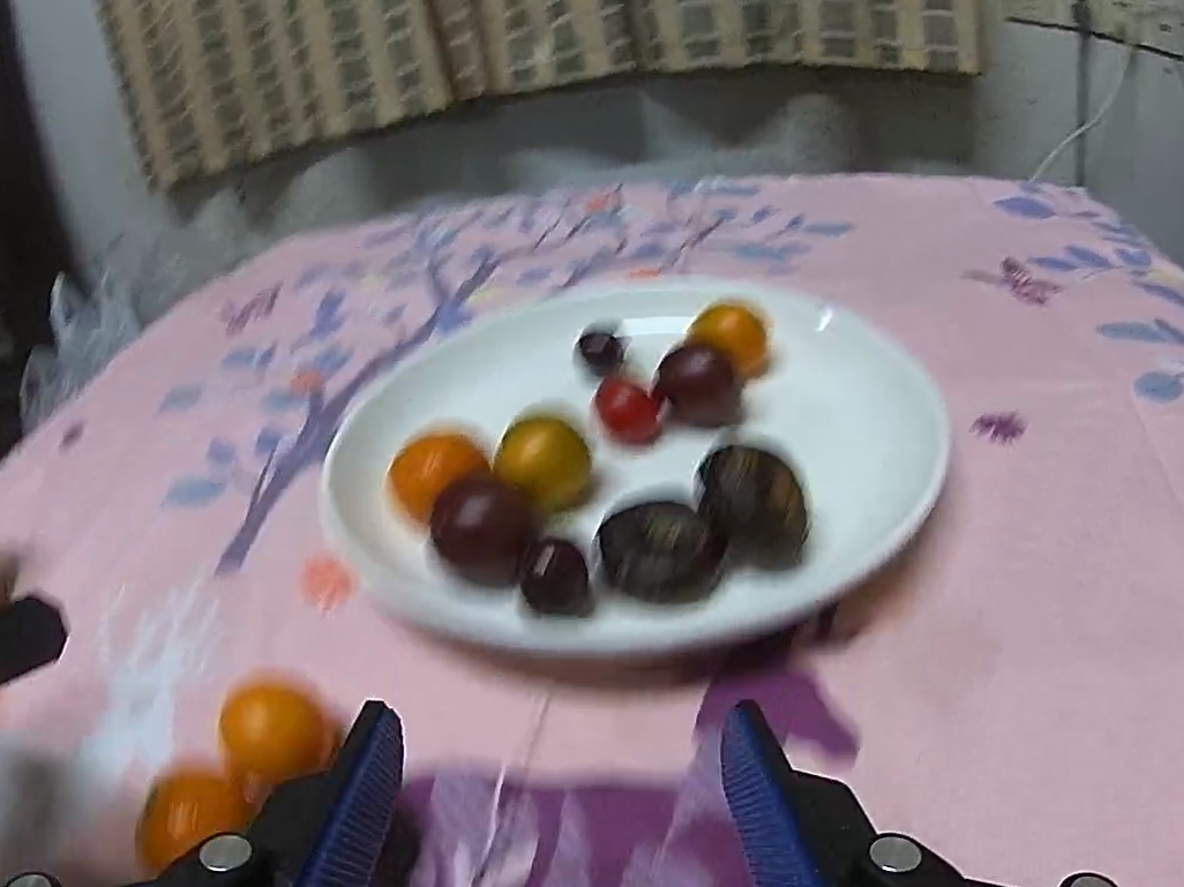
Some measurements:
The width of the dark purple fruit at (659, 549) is 4.1 cm.
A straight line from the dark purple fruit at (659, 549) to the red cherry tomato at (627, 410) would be 8.9 cm long.
